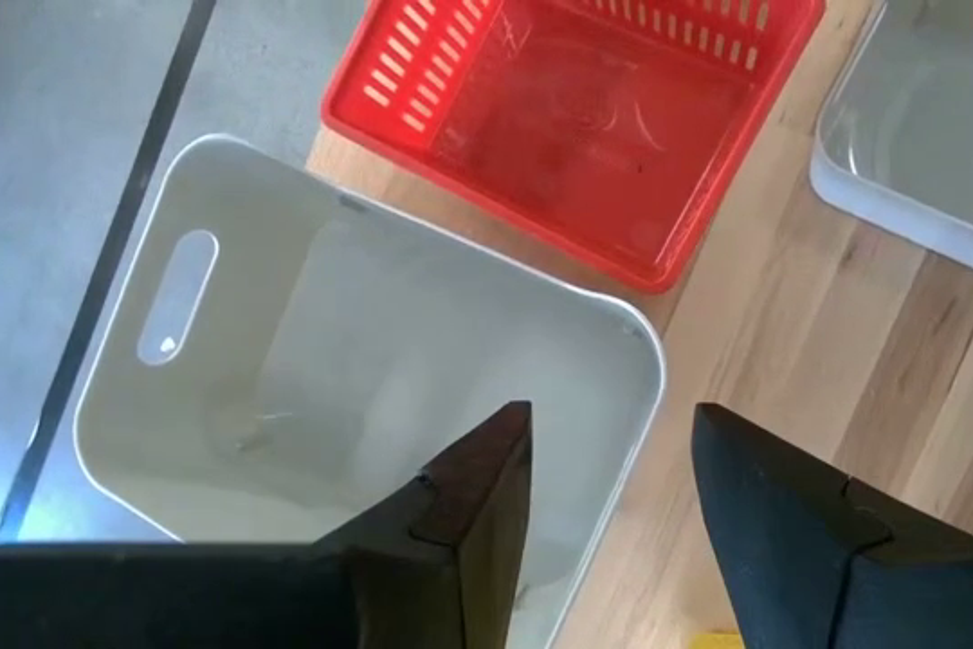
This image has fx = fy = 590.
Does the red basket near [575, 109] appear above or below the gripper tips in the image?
above
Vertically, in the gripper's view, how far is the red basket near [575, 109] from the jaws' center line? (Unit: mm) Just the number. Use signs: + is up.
59
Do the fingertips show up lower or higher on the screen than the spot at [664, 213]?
lower
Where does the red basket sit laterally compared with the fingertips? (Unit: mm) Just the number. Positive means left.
8
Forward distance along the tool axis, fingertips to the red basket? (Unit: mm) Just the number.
192
